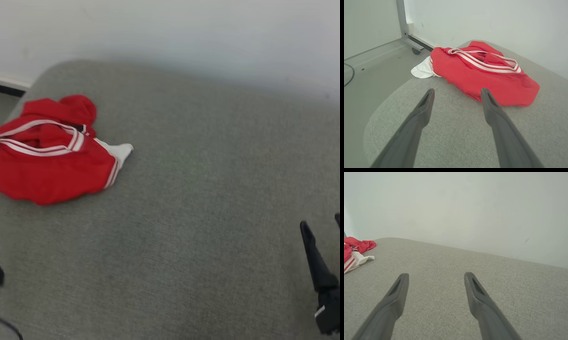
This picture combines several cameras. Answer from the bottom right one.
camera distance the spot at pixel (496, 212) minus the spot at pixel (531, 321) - 31.6 cm.
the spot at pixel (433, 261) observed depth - 35.1 cm.
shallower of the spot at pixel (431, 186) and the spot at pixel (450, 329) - The spot at pixel (450, 329).
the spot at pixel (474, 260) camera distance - 35.4 cm.
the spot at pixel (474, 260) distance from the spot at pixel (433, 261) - 10.3 cm.
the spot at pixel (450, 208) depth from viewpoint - 57.8 cm.
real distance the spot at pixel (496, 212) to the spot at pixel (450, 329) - 43.0 cm.
